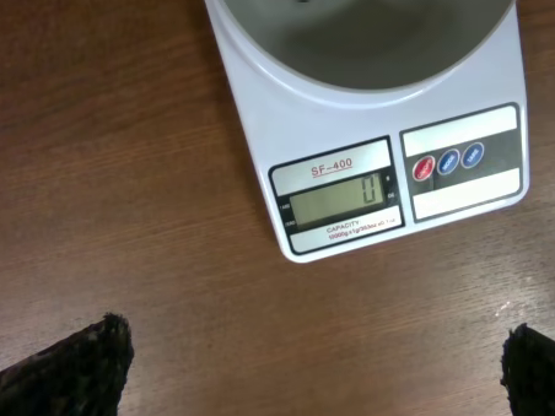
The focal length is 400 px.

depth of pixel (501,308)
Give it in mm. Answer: approximately 258 millimeters
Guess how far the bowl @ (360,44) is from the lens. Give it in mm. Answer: approximately 178 millimeters
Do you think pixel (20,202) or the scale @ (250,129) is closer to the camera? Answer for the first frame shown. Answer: the scale @ (250,129)
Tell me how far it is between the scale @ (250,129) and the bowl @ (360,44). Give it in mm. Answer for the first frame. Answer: approximately 69 millimeters
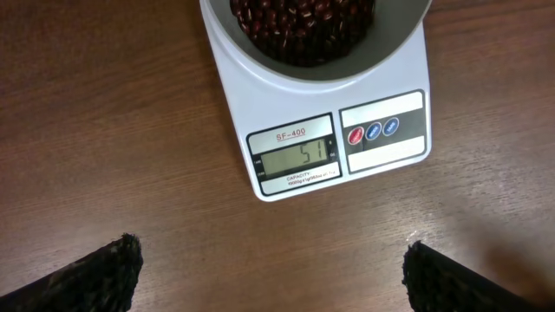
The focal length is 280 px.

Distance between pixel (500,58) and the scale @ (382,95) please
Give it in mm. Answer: approximately 118 millimeters
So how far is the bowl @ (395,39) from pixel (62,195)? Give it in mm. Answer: approximately 278 millimeters
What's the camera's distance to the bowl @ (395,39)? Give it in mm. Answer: approximately 152 millimeters
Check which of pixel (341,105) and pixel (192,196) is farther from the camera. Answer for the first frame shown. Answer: pixel (192,196)
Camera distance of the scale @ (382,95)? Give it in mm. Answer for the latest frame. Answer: approximately 215 millimeters
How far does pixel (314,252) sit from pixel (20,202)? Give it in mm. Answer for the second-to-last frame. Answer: approximately 172 millimeters
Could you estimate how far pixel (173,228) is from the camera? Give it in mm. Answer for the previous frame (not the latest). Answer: approximately 248 millimeters
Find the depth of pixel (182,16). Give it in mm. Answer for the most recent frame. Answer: approximately 212 millimeters
